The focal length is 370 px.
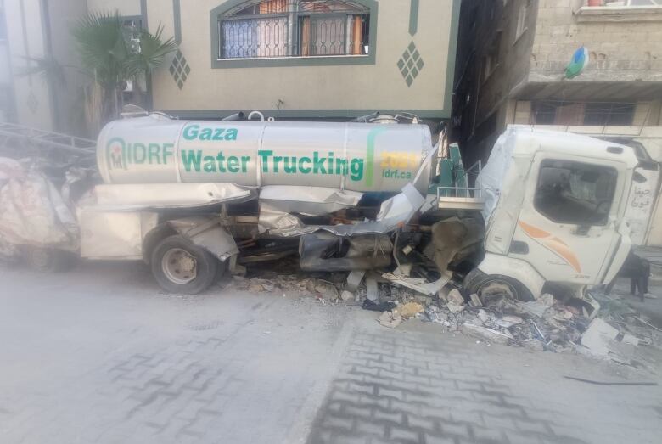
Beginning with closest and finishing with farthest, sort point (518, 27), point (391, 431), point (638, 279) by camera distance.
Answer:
point (391, 431) < point (638, 279) < point (518, 27)

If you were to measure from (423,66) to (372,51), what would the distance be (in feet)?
3.90

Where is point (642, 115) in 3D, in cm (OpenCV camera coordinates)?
(675, -230, 797)

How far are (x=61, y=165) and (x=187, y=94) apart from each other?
3.90 meters

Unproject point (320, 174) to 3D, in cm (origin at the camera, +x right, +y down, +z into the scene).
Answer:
(-15, -65, 502)

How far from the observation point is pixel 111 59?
805cm

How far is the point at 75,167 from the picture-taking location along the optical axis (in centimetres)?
607

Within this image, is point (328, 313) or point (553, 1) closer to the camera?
point (328, 313)

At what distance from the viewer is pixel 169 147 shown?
5.11 meters

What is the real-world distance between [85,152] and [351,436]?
6543 millimetres

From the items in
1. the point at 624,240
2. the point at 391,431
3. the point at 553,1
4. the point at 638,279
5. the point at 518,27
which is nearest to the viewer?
the point at 391,431

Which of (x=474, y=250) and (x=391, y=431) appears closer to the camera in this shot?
(x=391, y=431)

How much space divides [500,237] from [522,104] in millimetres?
5630

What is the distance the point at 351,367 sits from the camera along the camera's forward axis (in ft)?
11.2

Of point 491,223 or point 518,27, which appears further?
point 518,27

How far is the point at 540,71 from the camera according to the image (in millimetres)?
7254

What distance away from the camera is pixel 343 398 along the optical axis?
115 inches

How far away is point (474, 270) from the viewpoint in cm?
457

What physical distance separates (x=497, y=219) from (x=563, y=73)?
15.8ft

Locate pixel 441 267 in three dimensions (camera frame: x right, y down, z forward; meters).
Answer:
(1.48, 0.61, 4.90)

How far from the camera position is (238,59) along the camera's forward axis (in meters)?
8.75

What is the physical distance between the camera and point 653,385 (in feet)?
11.1

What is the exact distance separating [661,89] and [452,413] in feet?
27.2
